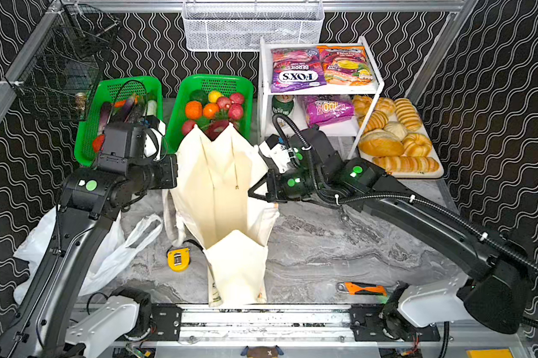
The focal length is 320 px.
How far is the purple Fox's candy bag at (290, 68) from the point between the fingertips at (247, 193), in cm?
32.6
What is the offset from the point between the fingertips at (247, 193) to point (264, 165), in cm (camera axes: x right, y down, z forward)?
3.7, -6.5, -0.9
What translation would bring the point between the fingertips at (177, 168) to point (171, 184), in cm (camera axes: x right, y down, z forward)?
1.0, 2.0, -10.7
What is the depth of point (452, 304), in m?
0.515
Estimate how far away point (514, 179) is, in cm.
76.3
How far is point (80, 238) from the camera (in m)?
0.424
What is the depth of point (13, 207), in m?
0.762
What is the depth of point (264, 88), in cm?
78.2
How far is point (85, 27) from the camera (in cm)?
101.6
